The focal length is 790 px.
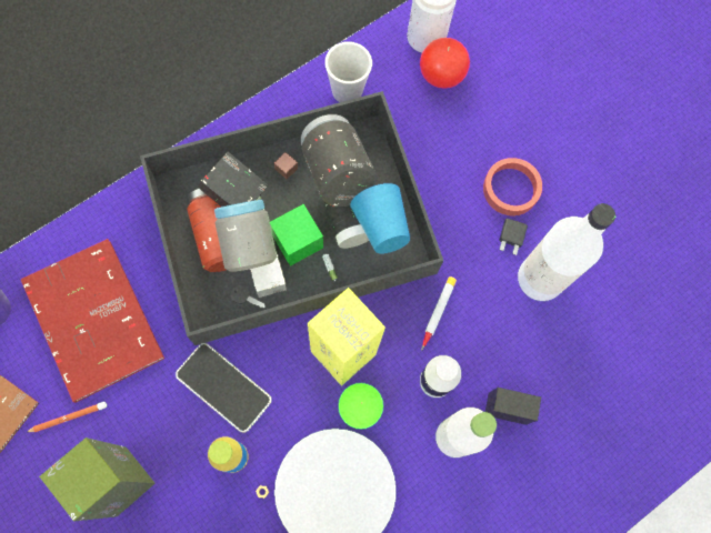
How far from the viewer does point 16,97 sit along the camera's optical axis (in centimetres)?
146.2

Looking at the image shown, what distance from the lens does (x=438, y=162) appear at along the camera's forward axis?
1323 millimetres

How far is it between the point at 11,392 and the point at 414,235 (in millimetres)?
667

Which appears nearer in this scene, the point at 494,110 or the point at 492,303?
the point at 492,303

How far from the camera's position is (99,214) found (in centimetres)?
127.7

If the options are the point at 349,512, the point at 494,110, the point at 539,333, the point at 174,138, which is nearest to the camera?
the point at 349,512

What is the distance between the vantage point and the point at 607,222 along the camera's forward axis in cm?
98.1

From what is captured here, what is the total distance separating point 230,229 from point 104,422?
354mm

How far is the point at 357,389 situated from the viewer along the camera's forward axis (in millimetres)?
1159

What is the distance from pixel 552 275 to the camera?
113.8cm

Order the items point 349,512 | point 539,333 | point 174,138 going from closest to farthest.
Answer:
point 349,512, point 539,333, point 174,138

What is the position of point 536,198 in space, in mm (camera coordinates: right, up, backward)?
(295, 112, -1285)

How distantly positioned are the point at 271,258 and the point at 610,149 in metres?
0.62

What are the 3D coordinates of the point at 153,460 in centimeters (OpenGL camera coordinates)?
(-30.1, -28.9, -117.3)

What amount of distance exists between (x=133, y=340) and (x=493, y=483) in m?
0.59

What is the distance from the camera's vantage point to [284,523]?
3.735ft

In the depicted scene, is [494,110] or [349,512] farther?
[494,110]

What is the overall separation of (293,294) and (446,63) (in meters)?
0.46

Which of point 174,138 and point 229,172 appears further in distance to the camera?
point 174,138

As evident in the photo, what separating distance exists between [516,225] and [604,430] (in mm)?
348

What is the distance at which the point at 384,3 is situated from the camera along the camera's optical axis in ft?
6.77

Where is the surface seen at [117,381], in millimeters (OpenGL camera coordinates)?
(-365, -176, -1203)

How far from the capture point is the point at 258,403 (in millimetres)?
1193
